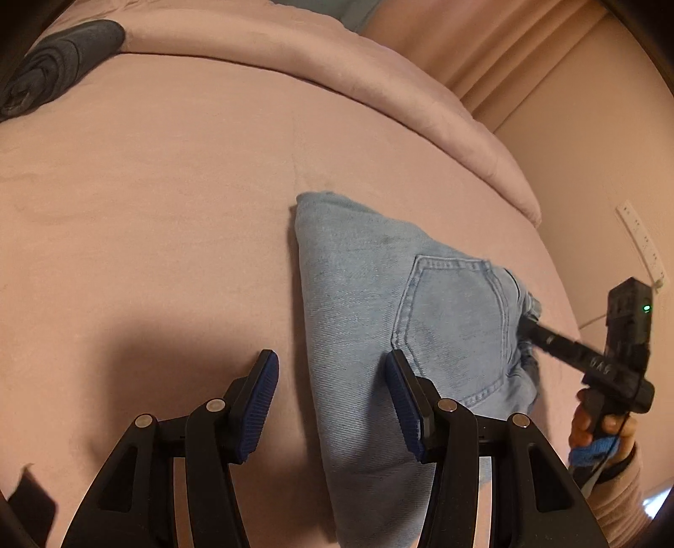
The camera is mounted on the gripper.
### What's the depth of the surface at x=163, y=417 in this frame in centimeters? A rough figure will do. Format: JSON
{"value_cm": 8}

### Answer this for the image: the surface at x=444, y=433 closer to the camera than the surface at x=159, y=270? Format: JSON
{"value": true}

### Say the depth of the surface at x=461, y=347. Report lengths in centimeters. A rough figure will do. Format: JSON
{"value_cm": 14}

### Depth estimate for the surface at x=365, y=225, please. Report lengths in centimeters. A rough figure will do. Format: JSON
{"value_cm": 15}

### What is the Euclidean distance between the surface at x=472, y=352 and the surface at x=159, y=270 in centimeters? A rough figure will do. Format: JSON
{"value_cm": 18}

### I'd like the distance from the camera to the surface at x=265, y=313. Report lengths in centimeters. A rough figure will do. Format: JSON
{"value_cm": 12}

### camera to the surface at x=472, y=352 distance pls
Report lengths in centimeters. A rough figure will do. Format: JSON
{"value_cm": 14}

